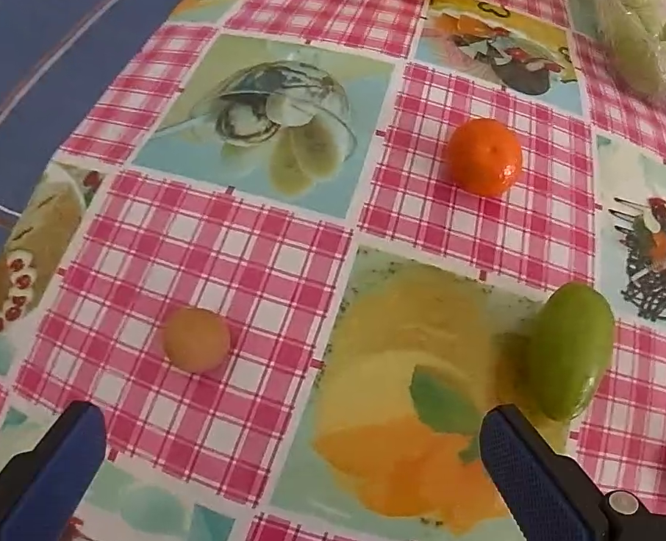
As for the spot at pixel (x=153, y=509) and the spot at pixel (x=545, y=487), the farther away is the spot at pixel (x=153, y=509).
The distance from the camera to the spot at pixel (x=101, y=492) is fifteen centimetres.
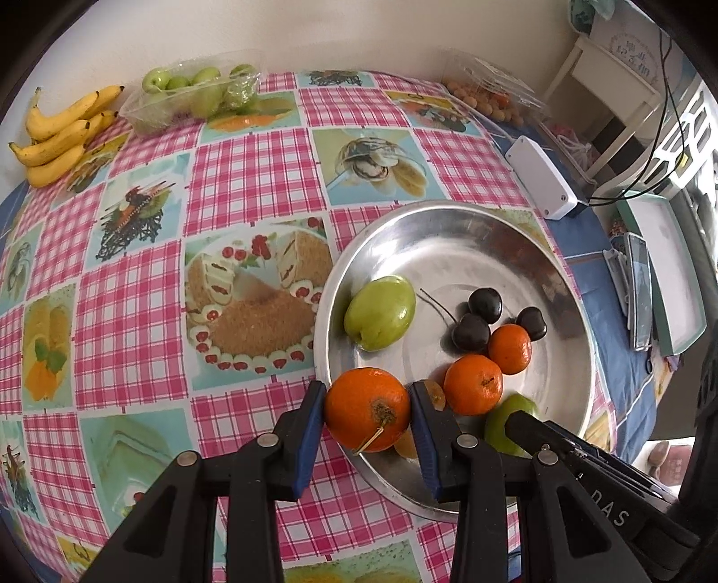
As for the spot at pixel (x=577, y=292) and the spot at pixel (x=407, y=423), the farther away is the spot at pixel (x=577, y=292).
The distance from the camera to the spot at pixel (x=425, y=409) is ten centimetres.
